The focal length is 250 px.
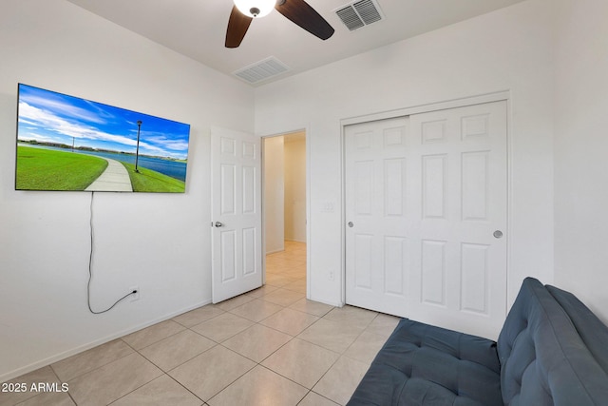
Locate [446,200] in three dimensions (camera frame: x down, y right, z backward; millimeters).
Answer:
(-27, 1366, -2432)

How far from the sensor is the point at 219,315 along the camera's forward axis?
112 inches

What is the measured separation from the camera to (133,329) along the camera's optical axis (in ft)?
8.14

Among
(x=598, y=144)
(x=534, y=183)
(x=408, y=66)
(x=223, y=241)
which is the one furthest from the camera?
(x=223, y=241)

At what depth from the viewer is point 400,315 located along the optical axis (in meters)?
2.71

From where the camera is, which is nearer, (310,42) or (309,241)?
(310,42)

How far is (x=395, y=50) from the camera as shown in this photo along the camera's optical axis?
8.61ft

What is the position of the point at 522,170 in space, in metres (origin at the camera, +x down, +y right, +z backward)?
(-0.27, 1.80, -2.09)

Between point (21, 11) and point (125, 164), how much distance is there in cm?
123

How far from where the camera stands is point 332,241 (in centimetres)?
306

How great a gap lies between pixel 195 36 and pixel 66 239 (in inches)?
85.6

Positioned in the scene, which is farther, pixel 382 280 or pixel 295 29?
pixel 382 280

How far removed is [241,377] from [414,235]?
197 centimetres

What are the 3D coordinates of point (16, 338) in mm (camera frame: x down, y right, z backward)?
(985, -2098, -1858)

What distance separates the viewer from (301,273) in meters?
4.35

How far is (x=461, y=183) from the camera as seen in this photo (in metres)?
2.36

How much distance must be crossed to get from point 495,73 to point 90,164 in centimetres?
354

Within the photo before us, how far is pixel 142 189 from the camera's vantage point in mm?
2520

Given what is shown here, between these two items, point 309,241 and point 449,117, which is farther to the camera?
point 309,241

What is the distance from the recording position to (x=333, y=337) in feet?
7.76

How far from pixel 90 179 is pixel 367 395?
2.57 m

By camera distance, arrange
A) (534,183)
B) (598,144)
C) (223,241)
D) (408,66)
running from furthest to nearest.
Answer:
(223,241) > (408,66) > (534,183) > (598,144)

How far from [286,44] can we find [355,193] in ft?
5.76
